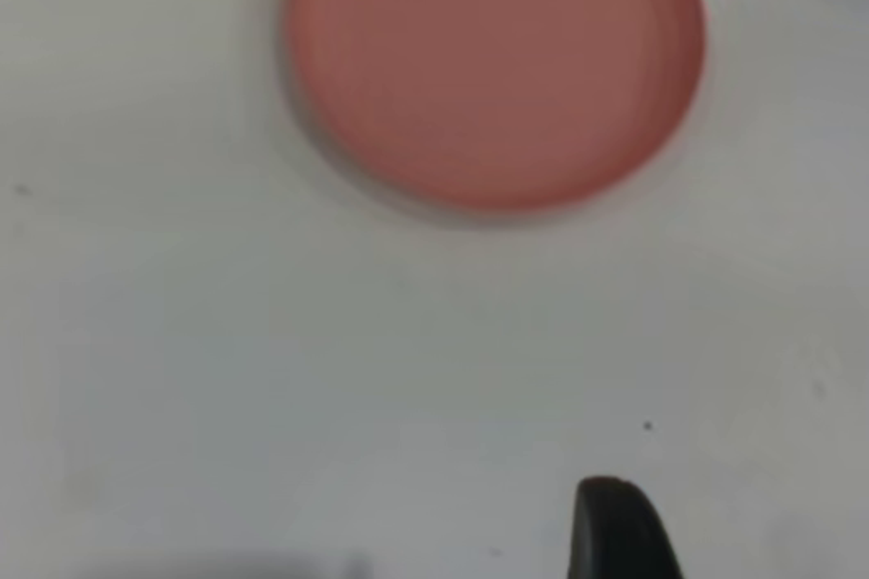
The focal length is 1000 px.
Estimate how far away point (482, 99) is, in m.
0.489
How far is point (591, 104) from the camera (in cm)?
49.4
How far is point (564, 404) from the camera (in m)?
0.456
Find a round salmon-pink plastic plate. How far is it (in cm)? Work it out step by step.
Location: (492, 54)
Edge pixels: (287, 64), (704, 64)
Size in the image = 704 - 287 = 417 px
True size ~ 20.3 cm
Depth = focal length * true size / size in the image = 1000 * 20.3 / 417 = 48.7 cm
